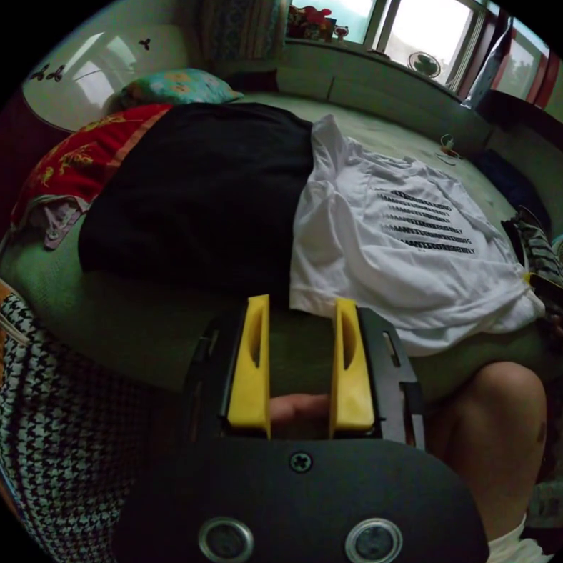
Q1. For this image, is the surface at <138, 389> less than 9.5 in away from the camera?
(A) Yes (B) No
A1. B

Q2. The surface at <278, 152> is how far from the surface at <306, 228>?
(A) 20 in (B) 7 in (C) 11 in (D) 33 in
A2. B

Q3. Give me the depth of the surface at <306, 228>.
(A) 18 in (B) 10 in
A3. B

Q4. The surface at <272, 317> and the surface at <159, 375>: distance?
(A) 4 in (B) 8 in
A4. B

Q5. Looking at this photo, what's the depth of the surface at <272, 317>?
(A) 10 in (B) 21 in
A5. A

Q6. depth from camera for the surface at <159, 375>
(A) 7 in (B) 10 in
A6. B

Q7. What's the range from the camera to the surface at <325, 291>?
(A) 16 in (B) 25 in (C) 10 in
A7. C

